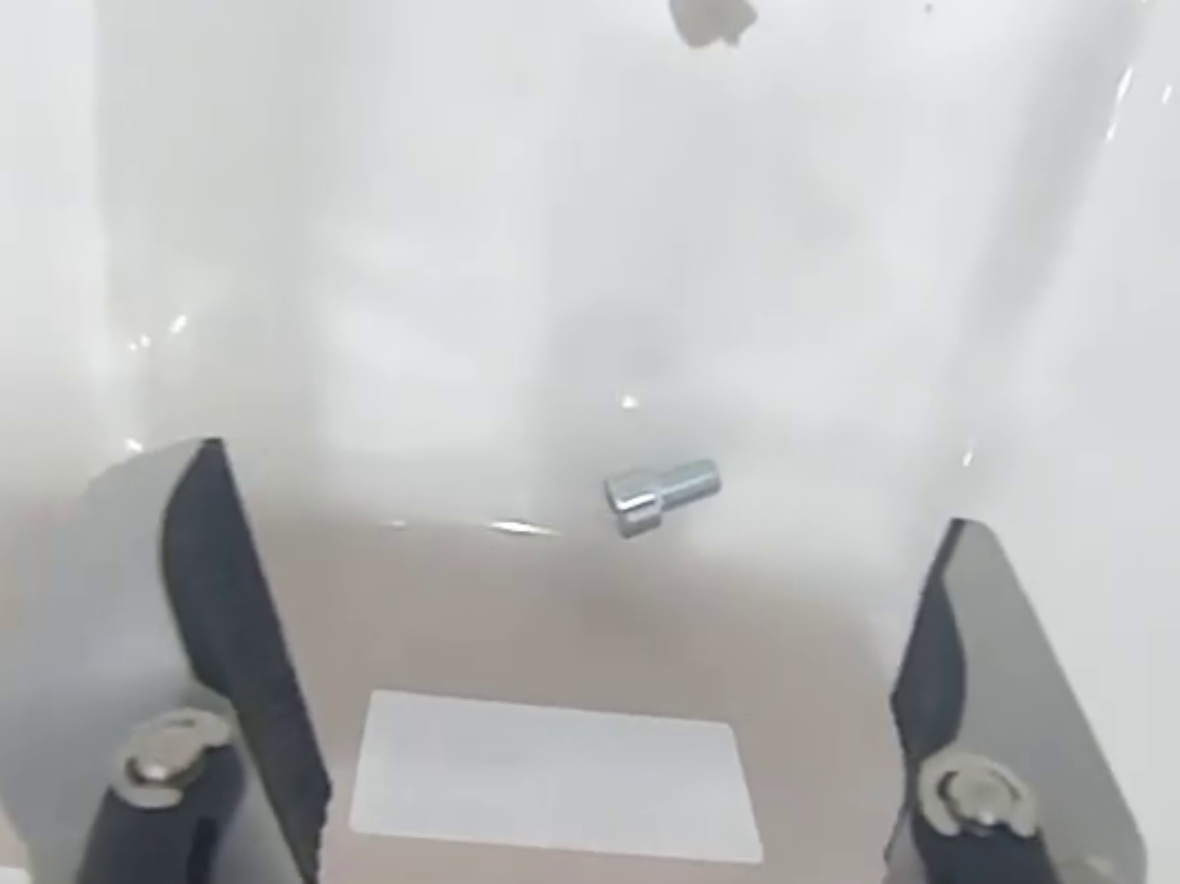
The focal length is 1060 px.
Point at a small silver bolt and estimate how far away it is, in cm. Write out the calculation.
Location: (664, 497)
Endpoints: (611, 511), (718, 471)
Size in pixels = √((718 − 611)² + (511 − 471)²) = 114 px
Physical size ≈ 2.3 cm
Depth = focal length × physical size ÷ size in pixels = 1060 × 2.3 ÷ 114 = 21.4 cm
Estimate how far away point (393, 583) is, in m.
0.211
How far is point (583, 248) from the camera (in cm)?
18.9
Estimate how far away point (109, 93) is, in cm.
17.2
